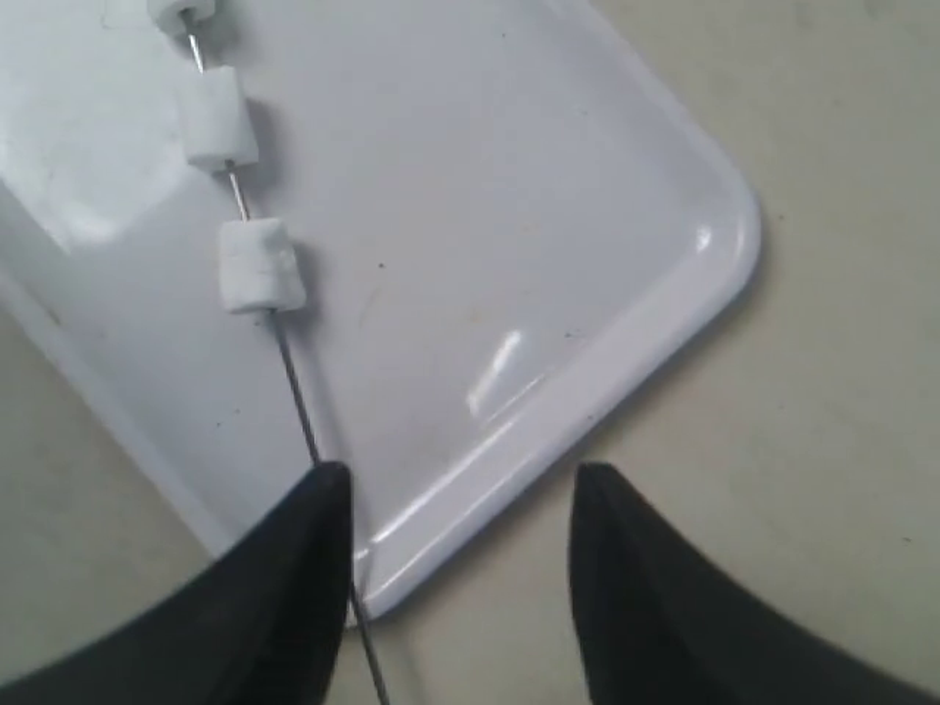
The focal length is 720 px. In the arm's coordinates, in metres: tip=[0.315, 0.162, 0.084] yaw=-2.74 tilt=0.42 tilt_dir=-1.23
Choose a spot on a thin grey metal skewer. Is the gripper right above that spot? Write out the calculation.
Thin grey metal skewer: pixel (373, 667)
Going straight down, the gripper lands at: (451, 447)
Offset right in the picture ≈ -0.021 m
Offset up in the picture ≈ -0.062 m
Picture right, in the arm's axes = (cos(yaw), sin(yaw)) = (cos(-2.74), sin(-2.74)) = (-0.920, -0.391)
Picture up, in the arm's axes = (-sin(yaw), cos(yaw)) = (0.391, -0.920)
Move = offset right · picture right + offset up · picture up = -0.021 · (-0.920, -0.391) + (-0.062) · (0.391, -0.920) = (-0.005, 0.065) m
New position = tip + move = (0.315, 0.162) + (-0.005, 0.065) = (0.310, 0.227) m
Distance to move = √((-0.005)² + 0.065²) = 0.065 m
Lined up (within 0.02 m)? 0.065 ≥ 0.02, so no
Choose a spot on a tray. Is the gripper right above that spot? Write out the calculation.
Tray: pixel (514, 216)
Going straight down, the gripper lands at: (451, 447)
Offset right in the picture ≈ 0.020 m
Offset up in the picture ≈ 0.072 m
Picture right, in the arm's axes = (cos(yaw), sin(yaw)) = (cos(-2.74), sin(-2.74)) = (-0.920, -0.391)
Picture up, in the arm's axes = (-sin(yaw), cos(yaw)) = (0.391, -0.920)
Move = offset right · picture right + offset up · picture up = 0.020 · (-0.920, -0.391) + 0.072 · (0.391, -0.920) = (0.010, -0.074) m
New position = tip + move = (0.315, 0.162) + (0.010, -0.074) = (0.325, 0.088) m
Distance to move = √(0.010² + (-0.074)²) = 0.075 m
Lined up (within 0.02 m)? 0.075 ≥ 0.02, so no
